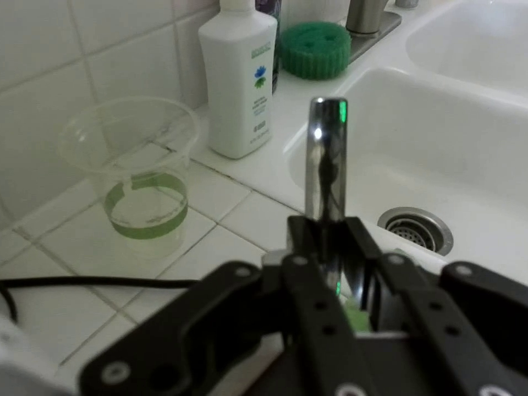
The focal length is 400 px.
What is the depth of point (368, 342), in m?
0.094
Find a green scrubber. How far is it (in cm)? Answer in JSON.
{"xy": [315, 42], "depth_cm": 56.6}
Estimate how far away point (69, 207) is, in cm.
37.9
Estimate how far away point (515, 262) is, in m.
0.588
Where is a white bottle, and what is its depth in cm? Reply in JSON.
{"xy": [237, 34], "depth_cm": 34.8}
